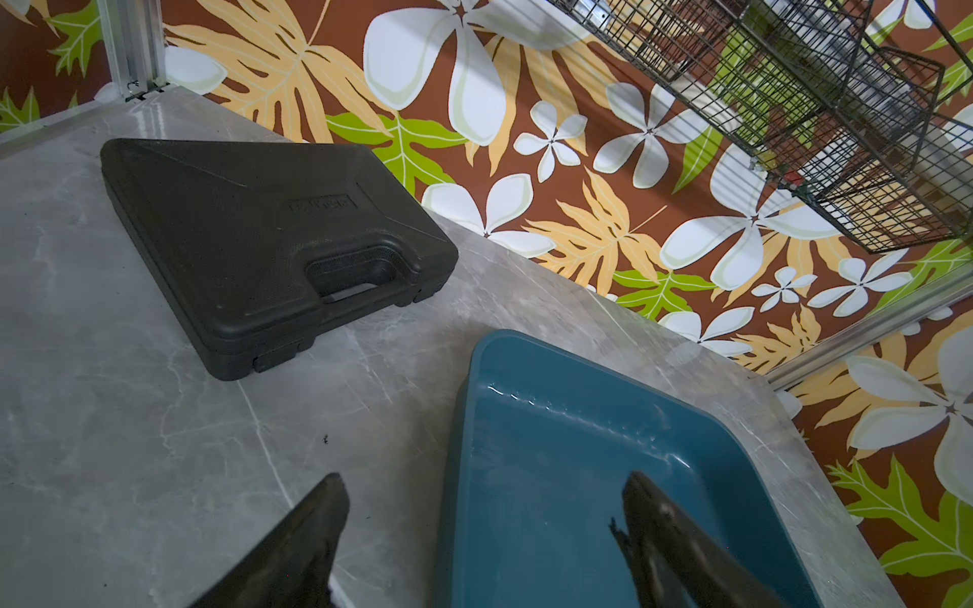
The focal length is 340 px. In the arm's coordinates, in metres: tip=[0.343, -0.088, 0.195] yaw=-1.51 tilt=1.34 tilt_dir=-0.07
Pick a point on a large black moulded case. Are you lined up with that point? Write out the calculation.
Large black moulded case: pixel (265, 229)
Going straight down, the gripper lands at: (336, 605)
Error right in the image ≈ -0.130 m
Error up in the image ≈ 0.192 m
Image right, in the arm's axes = (cos(yaw), sin(yaw)) = (cos(-1.51), sin(-1.51)) = (0.061, -0.998)
Image up, in the arm's axes = (-sin(yaw), cos(yaw)) = (0.998, 0.061)
Move = error right * image right + error up * image up = -0.130 * (0.061, -0.998) + 0.192 * (0.998, 0.061) = (0.184, 0.141) m
Goal = tip + move = (0.343, -0.088) + (0.184, 0.141) = (0.527, 0.053) m
Length of the move = sqrt(0.184^2 + 0.141^2) = 0.232 m
Lined up (within 0.02 m)? 0.232 >= 0.02, so no
